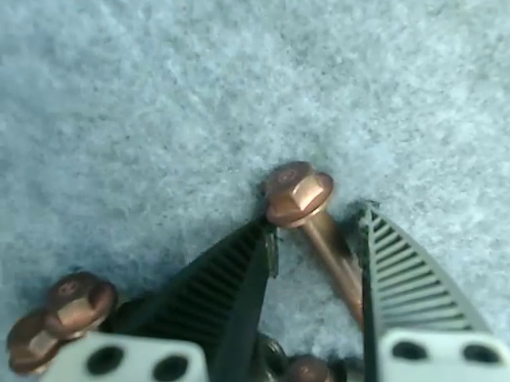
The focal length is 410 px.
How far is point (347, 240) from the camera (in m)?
0.128
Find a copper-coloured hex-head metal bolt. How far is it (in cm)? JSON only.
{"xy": [82, 299], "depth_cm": 11.5}
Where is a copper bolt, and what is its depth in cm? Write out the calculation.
Location: (33, 347)
Opposite edges: (9, 353), (51, 335)
Apparent size = √((51 − 9)² + (353 − 335)²) = 46 px
Physical size ≈ 1.2 cm
Depth = focal length × physical size / apparent size = 410 × 1.2 / 46 = 10.7 cm
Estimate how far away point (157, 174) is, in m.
0.115
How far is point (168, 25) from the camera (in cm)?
10.2
